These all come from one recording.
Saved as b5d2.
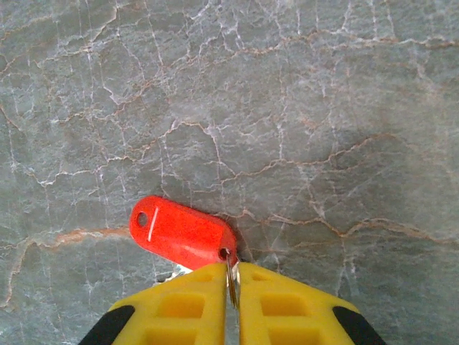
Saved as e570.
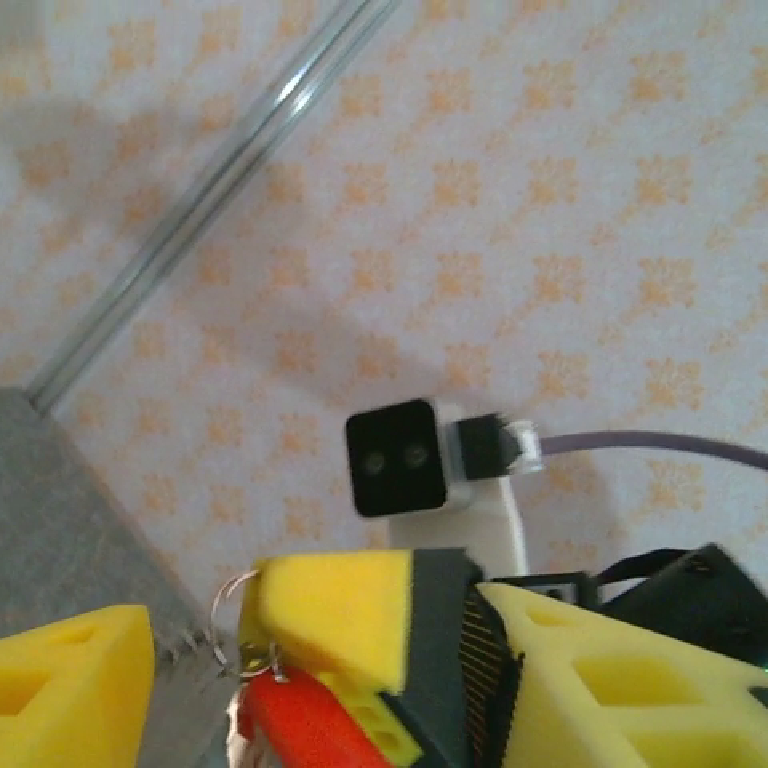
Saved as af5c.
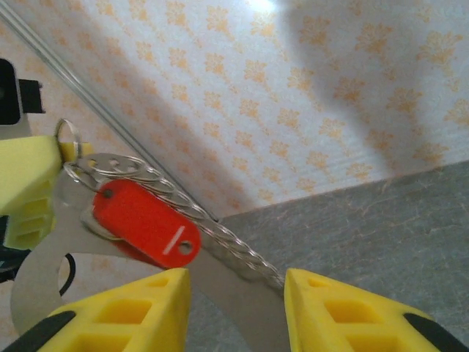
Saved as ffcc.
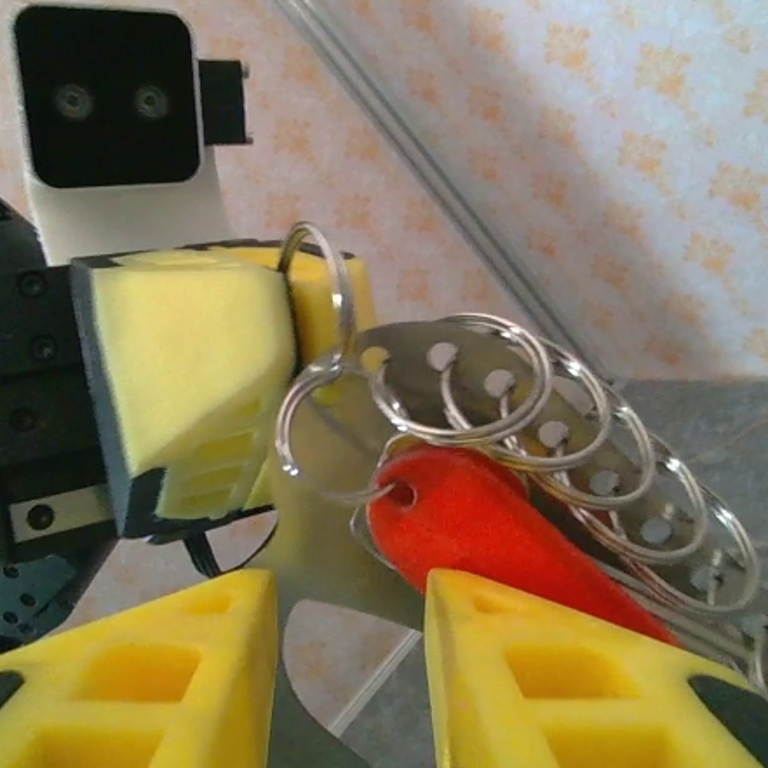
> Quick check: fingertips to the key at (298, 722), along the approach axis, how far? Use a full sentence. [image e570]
The approach-axis offset between the TCP and the key at (298, 722) is 0.028 metres.
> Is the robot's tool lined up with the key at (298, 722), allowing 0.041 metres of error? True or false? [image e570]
false
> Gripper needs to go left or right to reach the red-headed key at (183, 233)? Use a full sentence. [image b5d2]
The lateral correction needed for the red-headed key at (183, 233) is to the left.
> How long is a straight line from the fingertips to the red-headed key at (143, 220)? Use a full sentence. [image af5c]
The red-headed key at (143, 220) sits 0.047 metres from the gripper's fingertips.
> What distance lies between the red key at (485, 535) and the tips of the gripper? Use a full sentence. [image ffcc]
From the end effector fingertips to the red key at (485, 535) it is 0.022 metres.
